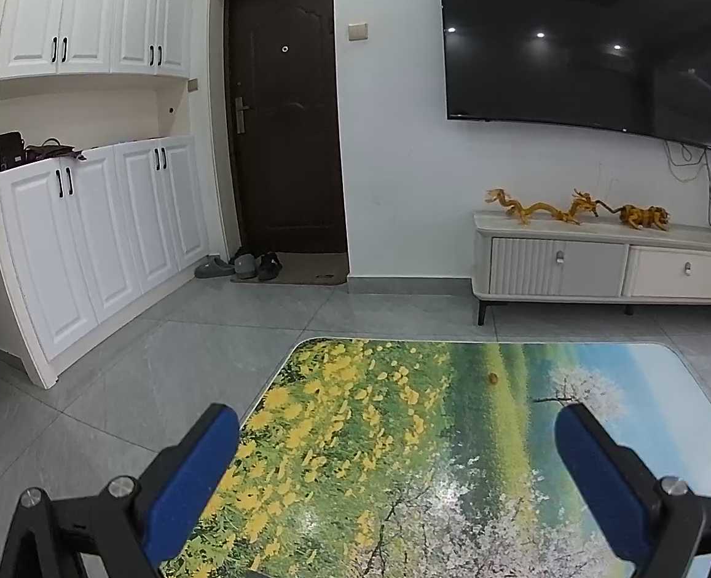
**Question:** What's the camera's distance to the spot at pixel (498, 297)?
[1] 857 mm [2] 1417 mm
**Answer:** 2

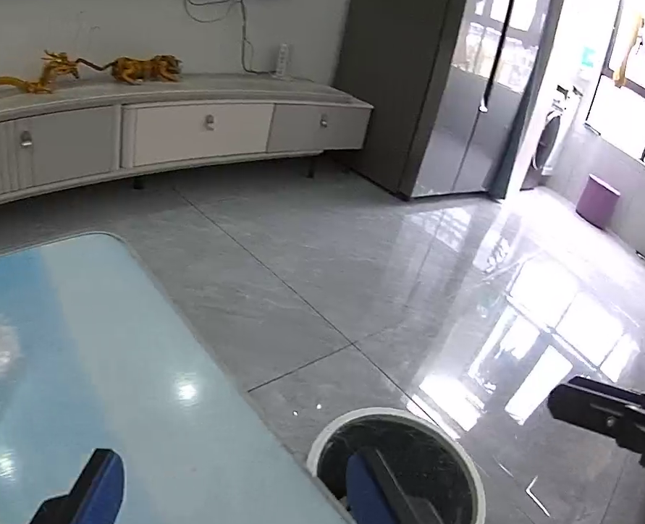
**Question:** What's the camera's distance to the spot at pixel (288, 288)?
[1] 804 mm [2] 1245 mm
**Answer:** 2

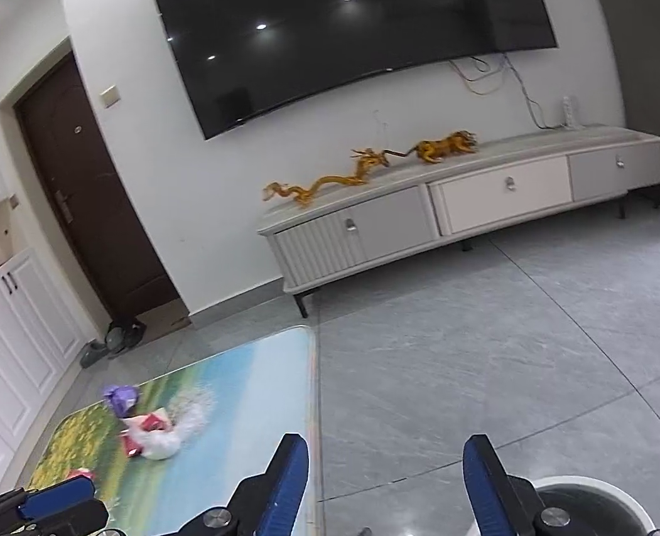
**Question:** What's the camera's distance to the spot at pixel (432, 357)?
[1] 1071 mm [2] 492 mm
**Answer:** 1

